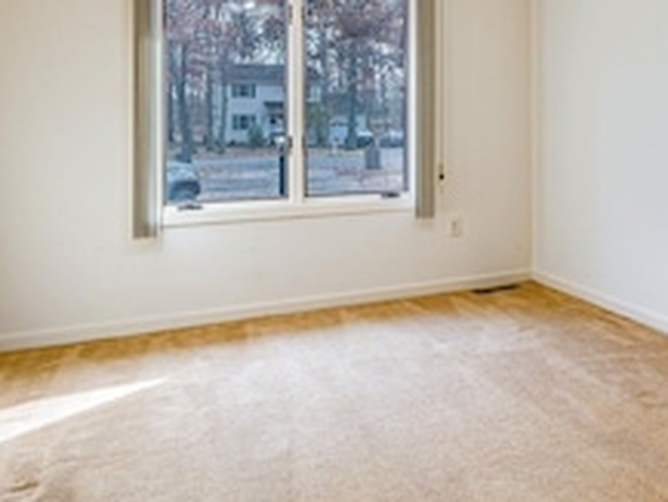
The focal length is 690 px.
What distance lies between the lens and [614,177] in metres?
3.51

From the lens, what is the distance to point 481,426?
246cm

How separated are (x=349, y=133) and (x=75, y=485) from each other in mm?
2313

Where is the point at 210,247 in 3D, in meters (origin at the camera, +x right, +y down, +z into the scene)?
(-0.57, -0.05, 3.98)

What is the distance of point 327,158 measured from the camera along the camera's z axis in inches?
162

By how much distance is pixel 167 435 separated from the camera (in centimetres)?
271

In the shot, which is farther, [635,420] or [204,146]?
[204,146]

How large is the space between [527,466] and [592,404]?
0.52 meters

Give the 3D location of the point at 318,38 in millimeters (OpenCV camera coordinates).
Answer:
(-49, -1218, 3957)

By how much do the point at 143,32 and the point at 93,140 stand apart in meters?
0.57

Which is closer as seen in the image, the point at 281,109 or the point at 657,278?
the point at 657,278

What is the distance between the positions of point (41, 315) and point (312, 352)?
4.35 feet

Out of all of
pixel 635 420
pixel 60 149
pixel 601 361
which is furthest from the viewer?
pixel 60 149

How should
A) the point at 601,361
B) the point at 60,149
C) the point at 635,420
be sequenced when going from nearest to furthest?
the point at 635,420
the point at 601,361
the point at 60,149

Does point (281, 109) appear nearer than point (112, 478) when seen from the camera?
No

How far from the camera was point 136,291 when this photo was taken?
3934 millimetres

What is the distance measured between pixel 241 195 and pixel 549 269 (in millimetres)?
1881

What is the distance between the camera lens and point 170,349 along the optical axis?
366cm

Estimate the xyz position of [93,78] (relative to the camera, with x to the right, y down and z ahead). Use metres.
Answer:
(-1.08, -0.87, 3.71)

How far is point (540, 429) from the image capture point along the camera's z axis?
7.79 ft

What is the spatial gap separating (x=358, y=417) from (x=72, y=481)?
2.83 ft

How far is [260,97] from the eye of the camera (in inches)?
156

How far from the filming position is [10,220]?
3759 mm
